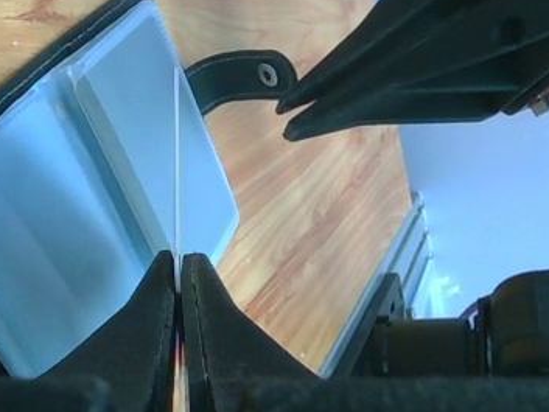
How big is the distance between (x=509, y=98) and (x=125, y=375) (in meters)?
0.20

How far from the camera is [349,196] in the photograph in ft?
1.58

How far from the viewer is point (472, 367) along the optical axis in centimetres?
43.5

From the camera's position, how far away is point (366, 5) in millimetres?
619

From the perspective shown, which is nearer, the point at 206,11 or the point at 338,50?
the point at 338,50

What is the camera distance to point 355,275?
47.6 centimetres

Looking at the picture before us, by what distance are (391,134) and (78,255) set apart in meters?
0.50

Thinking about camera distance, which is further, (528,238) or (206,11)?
(528,238)

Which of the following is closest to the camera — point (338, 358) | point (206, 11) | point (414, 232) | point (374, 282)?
point (206, 11)

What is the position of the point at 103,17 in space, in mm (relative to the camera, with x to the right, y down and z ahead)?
(-56, -62, 214)

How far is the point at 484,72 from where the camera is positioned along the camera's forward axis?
23.4 cm

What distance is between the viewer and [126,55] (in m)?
0.21

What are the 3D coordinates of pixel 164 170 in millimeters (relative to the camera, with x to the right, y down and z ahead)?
(-38, -12, 224)

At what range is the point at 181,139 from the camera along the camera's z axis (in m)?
0.24

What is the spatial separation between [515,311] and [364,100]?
0.806 feet

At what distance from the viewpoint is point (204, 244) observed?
244 millimetres

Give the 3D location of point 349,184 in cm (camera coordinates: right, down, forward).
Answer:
(5.1, -1.6, 48.6)

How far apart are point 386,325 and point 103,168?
31.5cm

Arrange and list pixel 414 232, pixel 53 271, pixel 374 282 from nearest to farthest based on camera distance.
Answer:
pixel 53 271
pixel 374 282
pixel 414 232

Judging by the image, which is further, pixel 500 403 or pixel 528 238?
pixel 528 238

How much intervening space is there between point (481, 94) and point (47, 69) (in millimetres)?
152

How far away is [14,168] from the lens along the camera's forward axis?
0.528 ft

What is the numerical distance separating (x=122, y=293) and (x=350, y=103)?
0.322 feet
